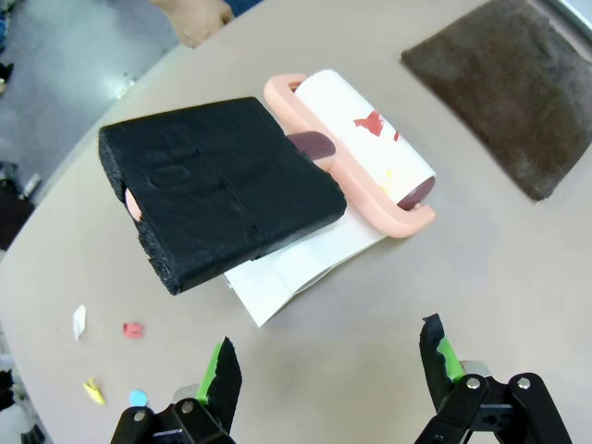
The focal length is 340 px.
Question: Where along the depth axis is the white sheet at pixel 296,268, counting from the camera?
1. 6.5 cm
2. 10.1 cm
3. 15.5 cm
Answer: 3. 15.5 cm

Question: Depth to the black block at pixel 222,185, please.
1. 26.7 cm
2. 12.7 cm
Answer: 2. 12.7 cm

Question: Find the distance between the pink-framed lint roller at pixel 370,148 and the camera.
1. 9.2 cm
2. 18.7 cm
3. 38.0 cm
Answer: 2. 18.7 cm

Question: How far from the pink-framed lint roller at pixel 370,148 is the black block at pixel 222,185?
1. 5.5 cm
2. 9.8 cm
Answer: 2. 9.8 cm

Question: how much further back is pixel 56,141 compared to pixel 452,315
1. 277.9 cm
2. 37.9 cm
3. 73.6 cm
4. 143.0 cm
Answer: 4. 143.0 cm

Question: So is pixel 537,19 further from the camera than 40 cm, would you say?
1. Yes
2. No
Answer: 2. No

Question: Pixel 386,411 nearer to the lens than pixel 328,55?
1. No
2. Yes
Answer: 2. Yes

